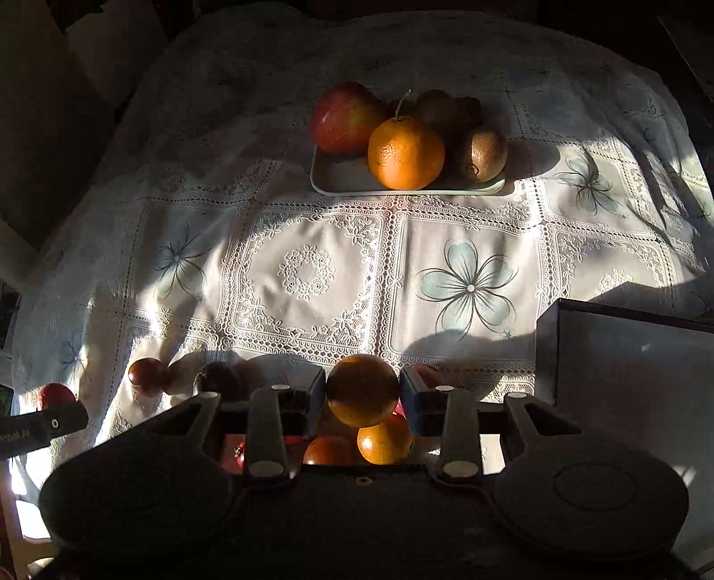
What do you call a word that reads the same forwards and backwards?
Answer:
A palindrome
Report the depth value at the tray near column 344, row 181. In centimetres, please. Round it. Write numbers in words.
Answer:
Thirty centimetres.
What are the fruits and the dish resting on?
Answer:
They are on a table covered with a pale, lace-patterned cloth with blue-green flowers.
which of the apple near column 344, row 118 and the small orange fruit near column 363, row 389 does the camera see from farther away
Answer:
The apple.
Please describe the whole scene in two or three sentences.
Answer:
A dark two-fingered gripper is holding a round, orange-brown fruit near the bottom of the view, with more red and orange round items around it. Further back, a shallow dish holds a reddish fruit, an orange one and some brown ones. Sunlight and strong shadows fall across the scene, and part of a grey box-like object is on the right.
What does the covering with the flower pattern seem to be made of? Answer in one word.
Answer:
Fabric
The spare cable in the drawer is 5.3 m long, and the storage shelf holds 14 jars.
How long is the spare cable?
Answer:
5.3 m
